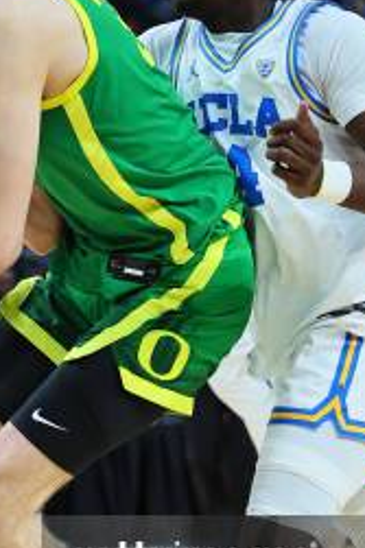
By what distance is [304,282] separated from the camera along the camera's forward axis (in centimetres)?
419

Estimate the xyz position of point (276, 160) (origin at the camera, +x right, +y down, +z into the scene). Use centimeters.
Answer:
(17, -21, 375)

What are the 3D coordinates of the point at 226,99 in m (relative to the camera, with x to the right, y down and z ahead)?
(0.09, -0.36, 4.29)

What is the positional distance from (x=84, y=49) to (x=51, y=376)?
62 cm

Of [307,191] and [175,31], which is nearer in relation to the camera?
[307,191]

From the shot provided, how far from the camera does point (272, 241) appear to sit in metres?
4.22

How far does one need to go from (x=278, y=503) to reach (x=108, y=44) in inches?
36.5

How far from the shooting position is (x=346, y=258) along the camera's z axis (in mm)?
4184

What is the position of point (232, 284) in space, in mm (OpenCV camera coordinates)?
(97, 21, 3966)

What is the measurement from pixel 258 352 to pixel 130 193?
1.88ft

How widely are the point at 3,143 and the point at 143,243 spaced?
42 cm

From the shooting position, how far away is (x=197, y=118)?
4327 mm

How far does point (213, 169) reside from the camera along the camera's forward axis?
4.08m

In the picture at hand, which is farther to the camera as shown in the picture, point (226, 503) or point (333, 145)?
point (226, 503)

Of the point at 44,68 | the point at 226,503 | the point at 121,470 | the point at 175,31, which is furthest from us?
the point at 121,470

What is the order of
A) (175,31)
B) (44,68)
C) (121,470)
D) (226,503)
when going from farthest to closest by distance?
(121,470)
(226,503)
(175,31)
(44,68)

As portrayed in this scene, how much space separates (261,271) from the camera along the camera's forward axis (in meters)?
4.24

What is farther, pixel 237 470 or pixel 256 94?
pixel 237 470

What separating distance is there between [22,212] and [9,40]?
1.02 ft

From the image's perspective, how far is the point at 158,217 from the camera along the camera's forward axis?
3918 mm

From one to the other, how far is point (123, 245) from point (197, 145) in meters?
0.26

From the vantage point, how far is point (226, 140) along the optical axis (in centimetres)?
429

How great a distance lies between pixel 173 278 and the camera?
12.9ft
